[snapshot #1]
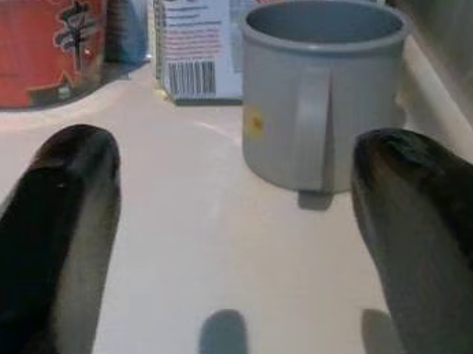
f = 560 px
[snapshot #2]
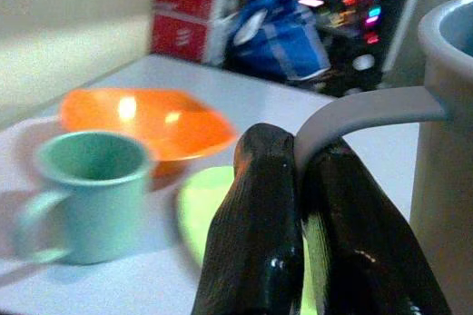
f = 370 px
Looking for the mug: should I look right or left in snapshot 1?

right

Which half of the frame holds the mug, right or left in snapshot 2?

left

